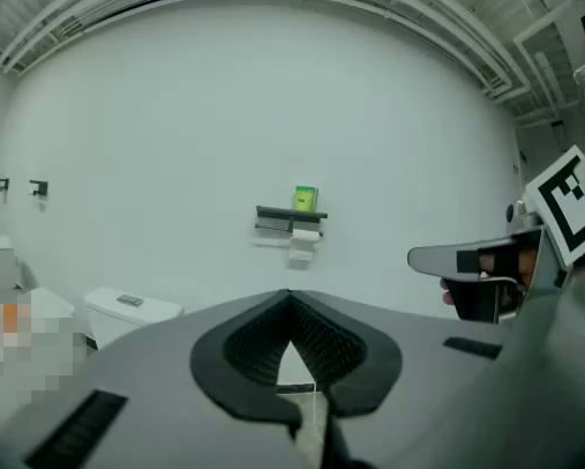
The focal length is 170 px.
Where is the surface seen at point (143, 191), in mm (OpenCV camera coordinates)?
(-722, -188, 670)

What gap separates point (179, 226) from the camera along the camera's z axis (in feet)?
2.339

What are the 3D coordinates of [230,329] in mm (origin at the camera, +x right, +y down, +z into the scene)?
(-26, 41, 68)

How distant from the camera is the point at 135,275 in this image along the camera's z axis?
0.716 meters

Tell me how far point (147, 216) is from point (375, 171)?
3.736ft

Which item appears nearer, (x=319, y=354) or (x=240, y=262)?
(x=319, y=354)

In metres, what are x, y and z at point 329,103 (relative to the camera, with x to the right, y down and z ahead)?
(0.191, -0.650, 0.715)

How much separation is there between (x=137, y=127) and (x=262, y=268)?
0.980 metres

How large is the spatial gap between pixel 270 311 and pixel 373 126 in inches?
38.90

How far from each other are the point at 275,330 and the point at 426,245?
3.544 feet

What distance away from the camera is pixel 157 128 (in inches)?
25.03

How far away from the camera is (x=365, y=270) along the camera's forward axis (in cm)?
82.9

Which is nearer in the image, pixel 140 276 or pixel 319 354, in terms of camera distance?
pixel 319 354

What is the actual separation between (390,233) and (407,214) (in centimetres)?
15.1

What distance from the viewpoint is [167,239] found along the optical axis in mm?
714

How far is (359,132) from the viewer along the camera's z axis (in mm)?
747

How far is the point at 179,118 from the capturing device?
0.644 metres

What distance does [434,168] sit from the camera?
2.674 feet

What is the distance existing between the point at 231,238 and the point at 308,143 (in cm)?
55.5

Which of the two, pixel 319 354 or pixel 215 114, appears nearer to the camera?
pixel 319 354

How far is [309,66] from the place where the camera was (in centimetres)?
67.9
